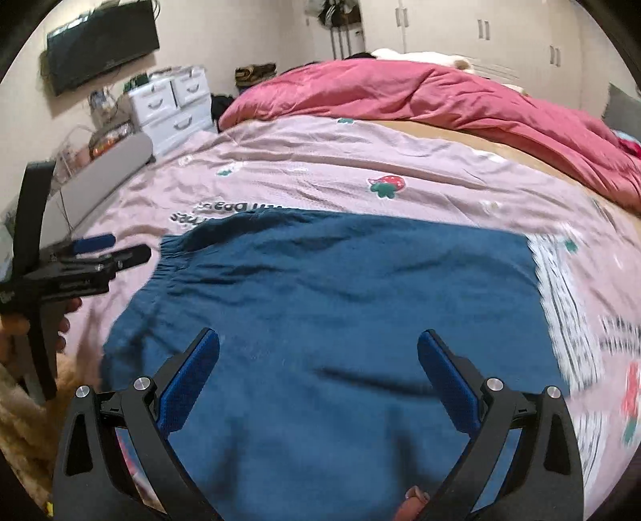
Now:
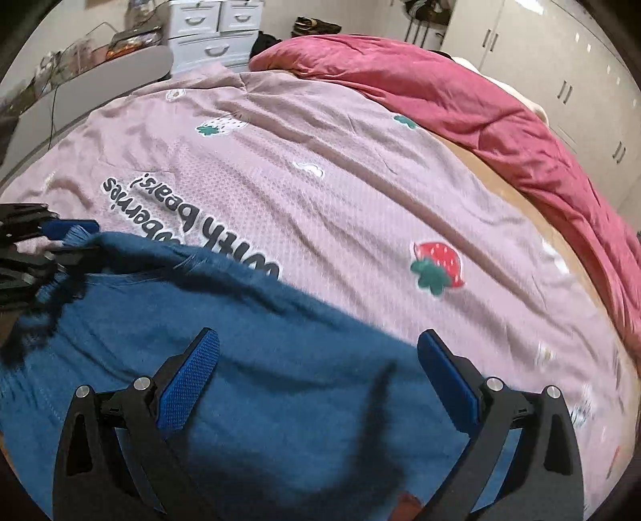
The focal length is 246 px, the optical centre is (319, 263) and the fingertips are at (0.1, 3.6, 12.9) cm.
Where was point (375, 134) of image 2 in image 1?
[329, 136]
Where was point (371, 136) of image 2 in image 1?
[327, 139]
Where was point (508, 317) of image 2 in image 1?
[449, 194]
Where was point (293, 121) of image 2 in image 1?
[276, 149]
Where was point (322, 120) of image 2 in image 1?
[294, 142]
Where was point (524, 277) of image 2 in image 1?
[458, 173]
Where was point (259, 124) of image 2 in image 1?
[255, 158]
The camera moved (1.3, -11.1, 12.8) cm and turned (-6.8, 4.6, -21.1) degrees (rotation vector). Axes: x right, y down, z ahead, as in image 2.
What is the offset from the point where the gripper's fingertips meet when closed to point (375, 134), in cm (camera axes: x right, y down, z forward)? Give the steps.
In image 1: (329, 136)
Lens distortion: too large to triangulate
Depth ≈ 27.0 cm
Right of the camera ≈ 7.1 cm
Down from the camera ≈ -16.1 cm
From the fingertips = (right, down, depth) − fingertips = (7.1, -16.1, 27.0) − (0.1, 3.6, 12.9) = (7.0, -19.7, 14.1) cm
Between the fingers? no
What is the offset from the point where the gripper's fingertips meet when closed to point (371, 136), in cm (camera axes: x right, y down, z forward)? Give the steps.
In image 1: (327, 139)
Lens distortion: too large to triangulate
Depth ≈ 27.1 cm
Right of the camera ≈ 6.5 cm
Down from the camera ≈ -15.8 cm
From the fingertips = (right, down, depth) − fingertips = (6.5, -15.8, 27.1) − (0.1, 3.6, 12.9) = (6.4, -19.4, 14.2) cm
Between the fingers? no
